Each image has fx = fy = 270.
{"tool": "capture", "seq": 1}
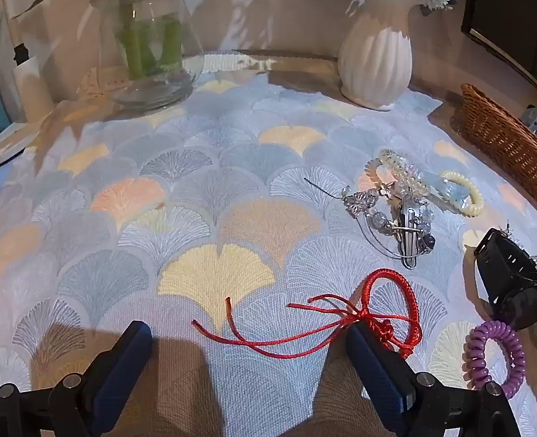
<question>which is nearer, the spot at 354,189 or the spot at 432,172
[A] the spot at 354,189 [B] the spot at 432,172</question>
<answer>[A] the spot at 354,189</answer>
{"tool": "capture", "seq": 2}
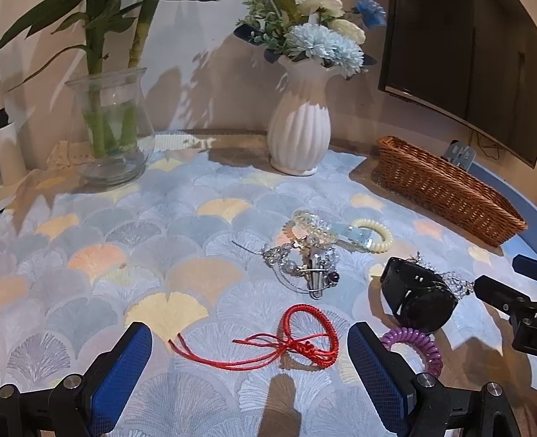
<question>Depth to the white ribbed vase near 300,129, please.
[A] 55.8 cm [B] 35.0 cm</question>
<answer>[B] 35.0 cm</answer>
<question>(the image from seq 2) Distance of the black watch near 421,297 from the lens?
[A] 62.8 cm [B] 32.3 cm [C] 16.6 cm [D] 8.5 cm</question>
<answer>[C] 16.6 cm</answer>
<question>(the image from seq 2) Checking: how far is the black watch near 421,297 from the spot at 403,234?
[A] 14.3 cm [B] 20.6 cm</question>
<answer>[A] 14.3 cm</answer>
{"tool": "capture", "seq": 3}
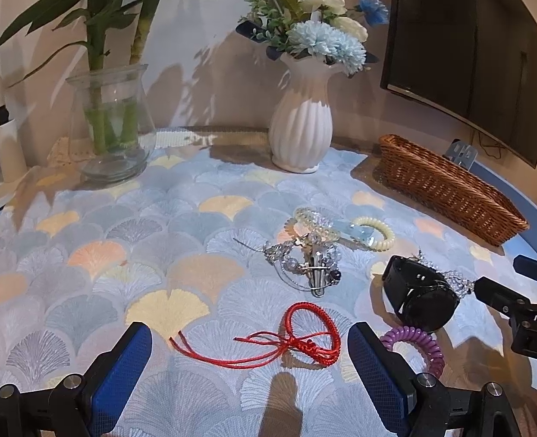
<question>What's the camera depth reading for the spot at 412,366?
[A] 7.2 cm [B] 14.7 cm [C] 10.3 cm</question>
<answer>[B] 14.7 cm</answer>
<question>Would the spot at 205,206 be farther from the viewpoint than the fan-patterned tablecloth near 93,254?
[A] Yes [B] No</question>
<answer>[A] Yes</answer>
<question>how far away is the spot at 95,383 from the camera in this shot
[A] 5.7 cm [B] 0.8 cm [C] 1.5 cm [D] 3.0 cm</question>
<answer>[A] 5.7 cm</answer>
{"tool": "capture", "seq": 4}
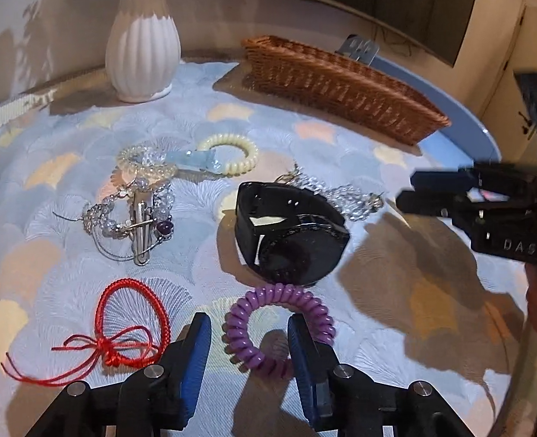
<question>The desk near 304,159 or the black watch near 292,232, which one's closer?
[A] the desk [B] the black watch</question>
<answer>[B] the black watch</answer>
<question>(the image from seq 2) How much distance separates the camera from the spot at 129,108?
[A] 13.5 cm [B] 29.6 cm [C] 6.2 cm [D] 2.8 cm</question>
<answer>[B] 29.6 cm</answer>
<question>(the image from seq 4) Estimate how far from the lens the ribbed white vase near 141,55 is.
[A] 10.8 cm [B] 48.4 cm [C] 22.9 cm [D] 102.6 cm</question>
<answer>[C] 22.9 cm</answer>
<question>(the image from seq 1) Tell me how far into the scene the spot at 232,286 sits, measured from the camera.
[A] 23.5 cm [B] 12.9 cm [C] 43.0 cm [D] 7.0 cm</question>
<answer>[B] 12.9 cm</answer>
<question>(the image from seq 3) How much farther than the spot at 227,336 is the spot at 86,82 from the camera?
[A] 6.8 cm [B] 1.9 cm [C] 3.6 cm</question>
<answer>[A] 6.8 cm</answer>
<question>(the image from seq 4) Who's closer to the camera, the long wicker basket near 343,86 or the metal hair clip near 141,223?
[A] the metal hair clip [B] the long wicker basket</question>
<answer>[A] the metal hair clip</answer>
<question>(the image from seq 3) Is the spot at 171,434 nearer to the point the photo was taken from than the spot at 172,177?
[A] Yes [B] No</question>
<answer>[A] Yes</answer>
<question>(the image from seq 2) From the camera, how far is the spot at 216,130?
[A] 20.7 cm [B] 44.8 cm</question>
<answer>[B] 44.8 cm</answer>
